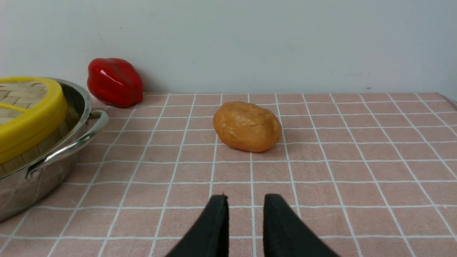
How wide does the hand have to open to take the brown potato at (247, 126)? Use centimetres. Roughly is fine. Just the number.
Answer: 6
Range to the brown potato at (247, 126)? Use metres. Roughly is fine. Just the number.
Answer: 0.36
